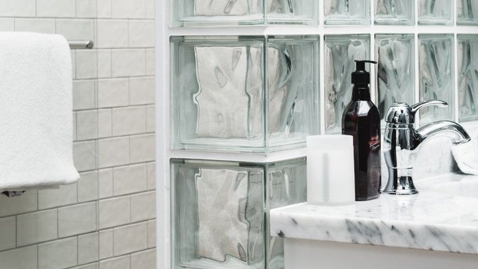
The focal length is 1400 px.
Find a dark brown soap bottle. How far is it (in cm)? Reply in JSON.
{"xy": [364, 135], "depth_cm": 214.3}
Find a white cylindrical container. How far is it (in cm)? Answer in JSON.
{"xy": [330, 169], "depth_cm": 208.0}
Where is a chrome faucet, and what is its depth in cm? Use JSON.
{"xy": [411, 143], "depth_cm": 220.6}
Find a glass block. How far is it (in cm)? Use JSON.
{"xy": [243, 93], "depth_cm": 209.4}
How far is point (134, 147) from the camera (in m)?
3.01
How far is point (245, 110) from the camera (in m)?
2.09
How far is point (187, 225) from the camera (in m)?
2.15
